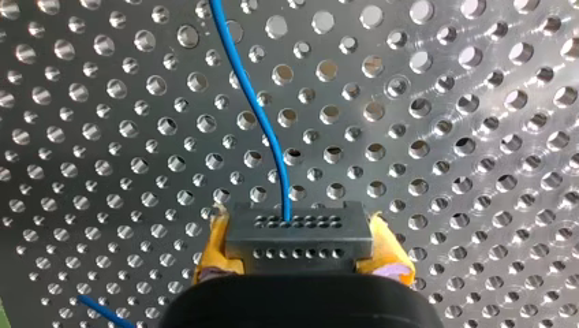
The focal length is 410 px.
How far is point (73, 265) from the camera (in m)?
0.251
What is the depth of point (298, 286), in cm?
7.9
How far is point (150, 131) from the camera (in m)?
0.205
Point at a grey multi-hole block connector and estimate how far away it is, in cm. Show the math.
Position in the image: (316, 243)
Edge pixels: (225, 239), (370, 237)
Size in pixels = sqrt((370 - 225)**2 + (239 - 237)**2) = 145 px
True size ~ 4.1 cm
Depth = focal length * true size / size in pixels = 410 * 4.1 / 145 = 11.6 cm
